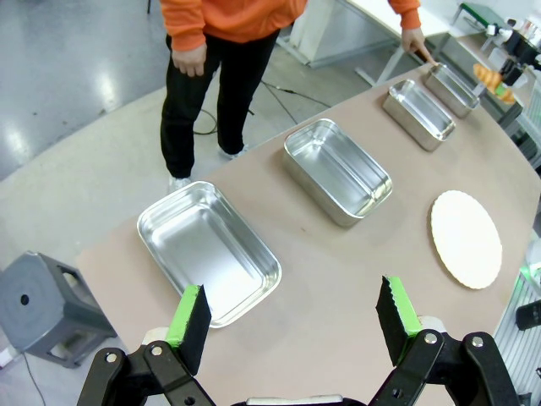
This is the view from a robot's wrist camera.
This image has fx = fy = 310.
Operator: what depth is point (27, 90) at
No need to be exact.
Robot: Maybe 149 cm.
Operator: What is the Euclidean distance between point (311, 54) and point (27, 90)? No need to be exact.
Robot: approx 205 cm
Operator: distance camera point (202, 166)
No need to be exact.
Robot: Estimated at 154 cm.
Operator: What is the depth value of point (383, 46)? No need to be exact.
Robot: The depth is 253 cm.
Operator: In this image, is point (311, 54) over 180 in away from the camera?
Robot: nope
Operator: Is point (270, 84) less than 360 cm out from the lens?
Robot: yep
